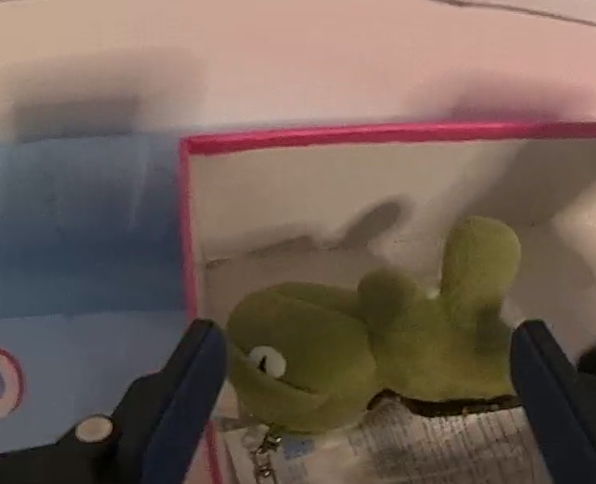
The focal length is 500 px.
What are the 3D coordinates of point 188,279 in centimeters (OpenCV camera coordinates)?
(-3.2, 1.1, 14.3)

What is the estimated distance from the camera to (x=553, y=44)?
20.2 centimetres

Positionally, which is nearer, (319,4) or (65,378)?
(319,4)

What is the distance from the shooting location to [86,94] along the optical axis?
0.205m

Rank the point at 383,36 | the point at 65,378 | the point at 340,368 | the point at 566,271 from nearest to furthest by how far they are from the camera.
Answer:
the point at 340,368 → the point at 383,36 → the point at 65,378 → the point at 566,271

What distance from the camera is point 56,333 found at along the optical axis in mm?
230

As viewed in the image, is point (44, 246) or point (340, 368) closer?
point (340, 368)

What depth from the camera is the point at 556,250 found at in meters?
0.264

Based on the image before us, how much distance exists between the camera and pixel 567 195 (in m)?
0.241

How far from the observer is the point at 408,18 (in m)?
0.189

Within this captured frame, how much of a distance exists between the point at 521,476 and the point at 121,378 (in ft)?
0.627

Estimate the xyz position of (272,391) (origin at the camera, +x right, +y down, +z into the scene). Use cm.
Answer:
(-1.0, 5.4, 17.4)

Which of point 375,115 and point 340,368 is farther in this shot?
point 375,115

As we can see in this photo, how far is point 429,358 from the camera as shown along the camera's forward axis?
0.166m

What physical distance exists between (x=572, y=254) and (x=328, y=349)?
7.00 inches

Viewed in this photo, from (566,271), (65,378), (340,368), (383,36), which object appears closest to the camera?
(340,368)

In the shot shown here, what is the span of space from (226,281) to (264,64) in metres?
0.103

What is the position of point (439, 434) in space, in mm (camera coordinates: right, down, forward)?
(60, 86, 202)

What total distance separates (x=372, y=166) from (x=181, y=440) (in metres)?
0.133

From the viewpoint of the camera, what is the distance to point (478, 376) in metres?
0.164

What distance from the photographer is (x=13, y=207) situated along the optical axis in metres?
0.218

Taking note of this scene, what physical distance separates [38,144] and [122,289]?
8.4cm

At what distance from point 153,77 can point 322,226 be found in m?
0.102
